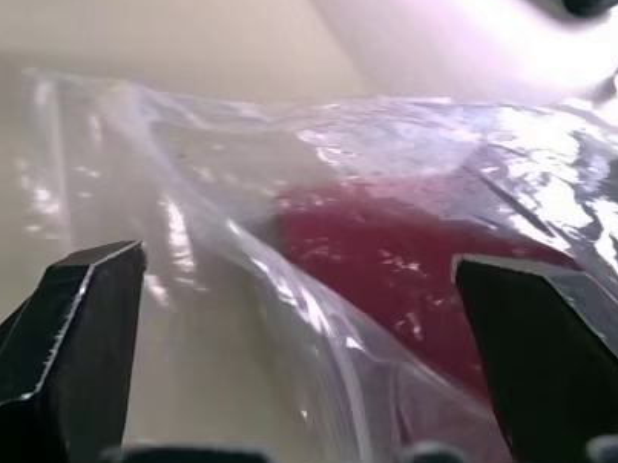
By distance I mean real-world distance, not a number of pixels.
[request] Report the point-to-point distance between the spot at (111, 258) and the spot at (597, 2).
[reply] 543 mm
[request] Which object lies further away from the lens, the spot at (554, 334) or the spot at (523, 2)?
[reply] the spot at (523, 2)
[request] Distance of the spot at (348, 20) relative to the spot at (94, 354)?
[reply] 362 mm
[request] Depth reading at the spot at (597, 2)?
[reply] 516 mm
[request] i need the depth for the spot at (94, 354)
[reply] 71 mm
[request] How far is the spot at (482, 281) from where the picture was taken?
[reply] 94 mm
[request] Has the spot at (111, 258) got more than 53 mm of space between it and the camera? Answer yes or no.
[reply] yes
